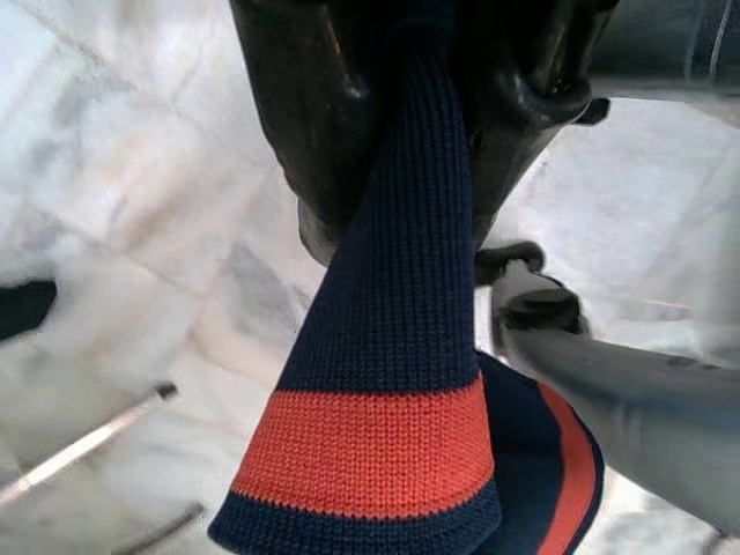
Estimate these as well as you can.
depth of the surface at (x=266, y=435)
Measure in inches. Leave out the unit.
2.5
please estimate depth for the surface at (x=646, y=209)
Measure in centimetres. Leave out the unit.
74.9
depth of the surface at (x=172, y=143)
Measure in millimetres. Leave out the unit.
750
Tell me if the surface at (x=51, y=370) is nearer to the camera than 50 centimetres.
No
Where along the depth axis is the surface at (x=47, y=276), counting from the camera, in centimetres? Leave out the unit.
82.4
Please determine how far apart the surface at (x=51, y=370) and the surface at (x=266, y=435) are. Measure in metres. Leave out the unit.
1.030
